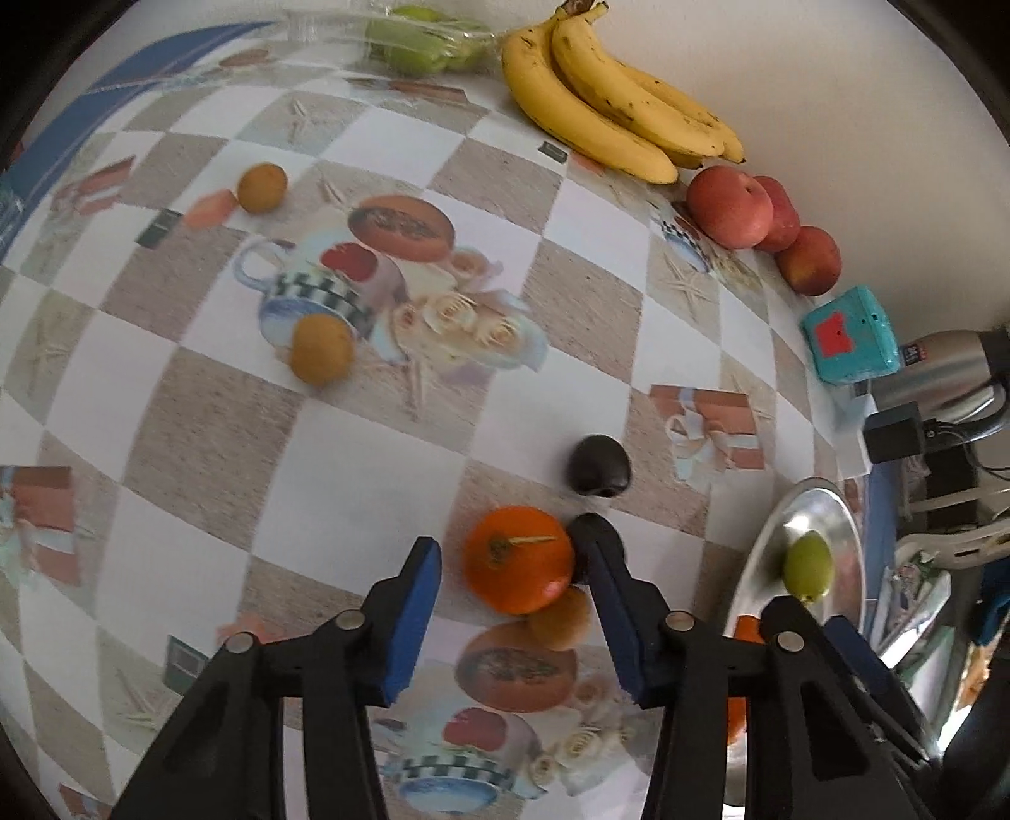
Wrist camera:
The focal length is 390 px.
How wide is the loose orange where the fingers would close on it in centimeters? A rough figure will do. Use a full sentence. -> The loose orange is approximately 4 centimetres in width.
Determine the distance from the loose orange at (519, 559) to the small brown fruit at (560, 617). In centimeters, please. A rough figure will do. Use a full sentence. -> Taking depth into account, the loose orange and the small brown fruit are 3 centimetres apart.
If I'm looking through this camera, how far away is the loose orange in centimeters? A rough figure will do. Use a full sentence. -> The camera sees the loose orange at a depth of 11 centimetres.
